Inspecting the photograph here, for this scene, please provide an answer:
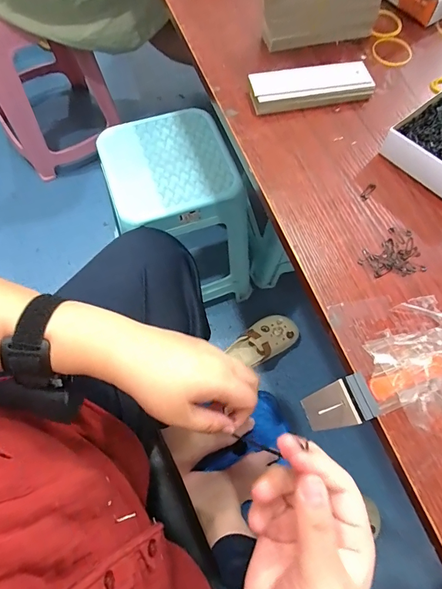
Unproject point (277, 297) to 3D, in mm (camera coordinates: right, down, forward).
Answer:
(170, 8, 1106)

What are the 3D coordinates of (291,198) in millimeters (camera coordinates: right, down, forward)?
(65, -88, 338)

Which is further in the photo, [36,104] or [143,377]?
[36,104]

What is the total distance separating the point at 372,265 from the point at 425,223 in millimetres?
74

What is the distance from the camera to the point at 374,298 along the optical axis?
11.86 inches

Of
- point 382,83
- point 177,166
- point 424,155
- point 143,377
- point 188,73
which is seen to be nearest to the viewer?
point 143,377

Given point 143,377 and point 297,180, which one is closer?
point 143,377

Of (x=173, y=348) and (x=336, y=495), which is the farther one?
(x=173, y=348)

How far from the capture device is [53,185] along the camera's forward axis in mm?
1298

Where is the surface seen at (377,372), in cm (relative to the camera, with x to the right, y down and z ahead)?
(11.6, 5.8, 27.2)

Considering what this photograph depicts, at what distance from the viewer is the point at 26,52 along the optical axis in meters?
1.34

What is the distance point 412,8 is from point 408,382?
459 millimetres

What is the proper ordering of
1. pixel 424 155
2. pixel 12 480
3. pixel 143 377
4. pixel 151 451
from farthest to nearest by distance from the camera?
pixel 151 451 > pixel 424 155 > pixel 143 377 > pixel 12 480

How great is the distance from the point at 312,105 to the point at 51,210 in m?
1.17

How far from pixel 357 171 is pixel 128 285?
0.889 ft

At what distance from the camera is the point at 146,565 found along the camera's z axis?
1.015 ft

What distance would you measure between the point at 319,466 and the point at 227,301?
0.90 m

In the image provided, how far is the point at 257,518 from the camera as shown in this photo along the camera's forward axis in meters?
0.23

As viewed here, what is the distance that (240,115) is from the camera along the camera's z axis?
382 millimetres

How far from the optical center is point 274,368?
1026mm

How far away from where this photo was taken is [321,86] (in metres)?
0.38

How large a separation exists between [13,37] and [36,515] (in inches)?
44.26

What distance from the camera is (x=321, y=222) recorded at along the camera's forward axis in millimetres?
330
